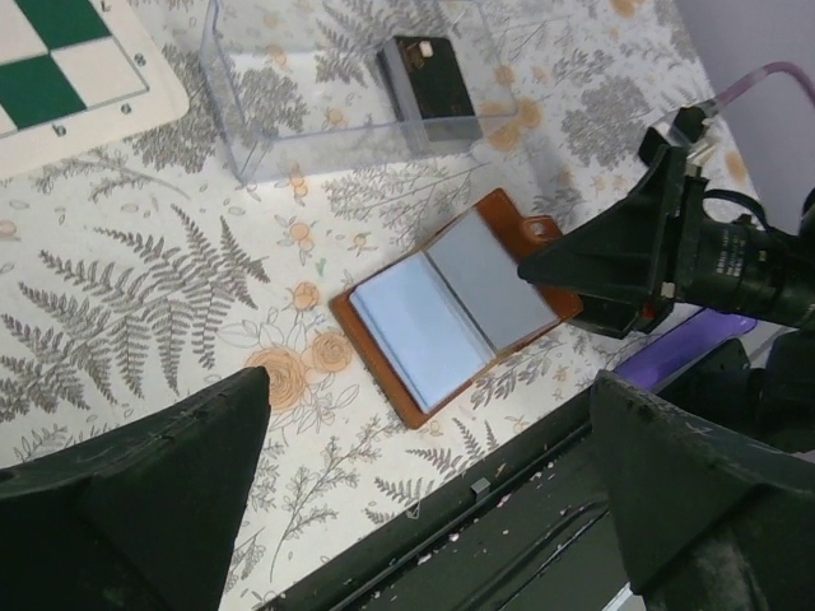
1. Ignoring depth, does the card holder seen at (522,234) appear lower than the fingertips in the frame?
no
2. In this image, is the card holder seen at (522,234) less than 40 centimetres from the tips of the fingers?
yes
